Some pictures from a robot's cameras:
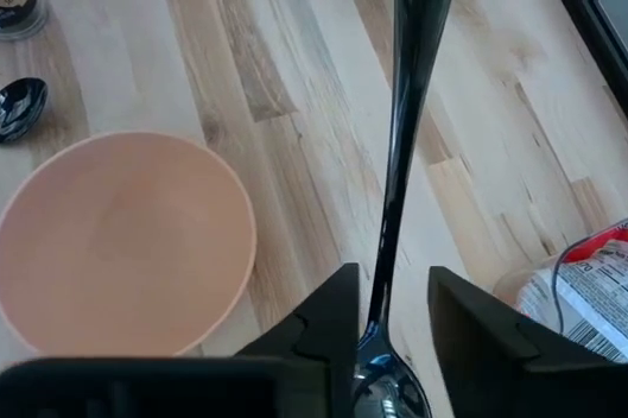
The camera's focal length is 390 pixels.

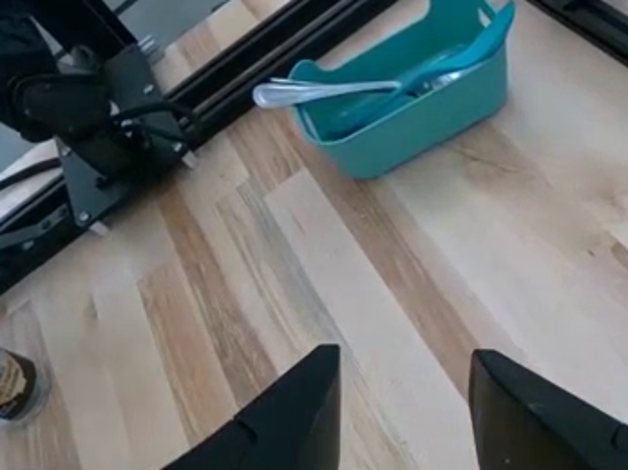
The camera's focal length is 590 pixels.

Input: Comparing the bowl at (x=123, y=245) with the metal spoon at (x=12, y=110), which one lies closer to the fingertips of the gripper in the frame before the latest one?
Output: The bowl
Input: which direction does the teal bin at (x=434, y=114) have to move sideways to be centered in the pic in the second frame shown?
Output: Left
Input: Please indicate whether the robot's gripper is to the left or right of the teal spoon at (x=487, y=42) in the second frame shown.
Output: Left
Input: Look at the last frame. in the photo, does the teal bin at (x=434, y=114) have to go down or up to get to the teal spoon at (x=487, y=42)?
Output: Up
